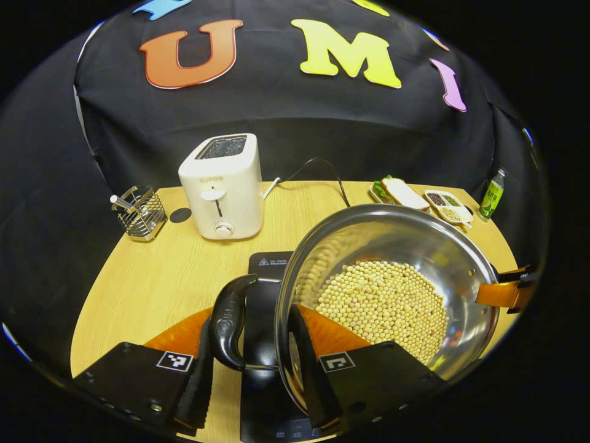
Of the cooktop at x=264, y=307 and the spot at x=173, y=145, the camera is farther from the spot at x=173, y=145.
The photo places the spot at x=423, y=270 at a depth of 0.215 m.
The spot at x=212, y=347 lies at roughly 0.083 m from the camera.
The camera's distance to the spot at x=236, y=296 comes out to 0.117 m.
